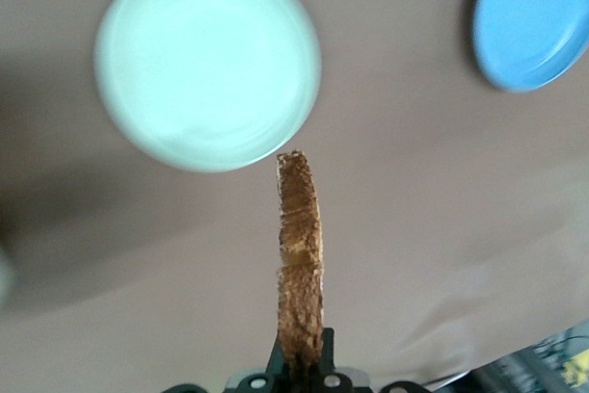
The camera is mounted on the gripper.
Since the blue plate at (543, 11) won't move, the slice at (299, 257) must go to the right in the image to meet it.
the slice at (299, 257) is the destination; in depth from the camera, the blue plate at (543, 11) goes closer
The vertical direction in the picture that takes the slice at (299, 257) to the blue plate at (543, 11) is up.
